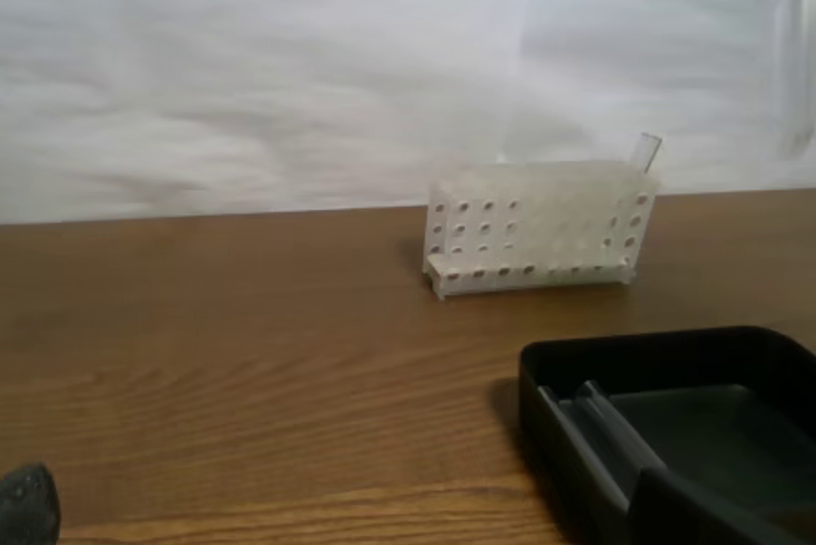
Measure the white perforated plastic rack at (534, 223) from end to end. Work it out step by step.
Physical span ≈ 18.9 cm
Endpoints: (427, 225), (651, 207)
Apparent span = √((651 − 427)² + (225 − 207)²) = 225 px
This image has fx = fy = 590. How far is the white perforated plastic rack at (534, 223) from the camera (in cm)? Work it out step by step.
Distance = focal length × physical span ÷ apparent span = 590 × 18.9 ÷ 225 = 49.6 cm
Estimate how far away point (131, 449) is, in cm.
33.2
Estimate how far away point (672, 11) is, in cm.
58.8
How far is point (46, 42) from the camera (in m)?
0.506
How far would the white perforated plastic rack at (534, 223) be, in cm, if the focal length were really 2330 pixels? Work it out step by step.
Distance = focal length × physical span ÷ apparent span = 2330 × 18.9 ÷ 225 = 195.7 cm
